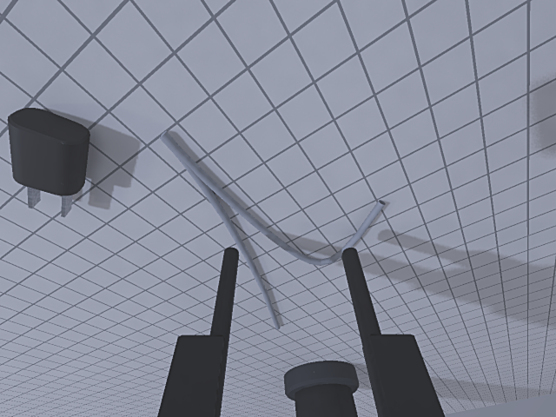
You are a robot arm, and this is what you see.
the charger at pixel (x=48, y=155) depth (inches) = 3.9
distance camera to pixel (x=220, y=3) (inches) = 3.4
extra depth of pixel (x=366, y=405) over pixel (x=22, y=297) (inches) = 10.7
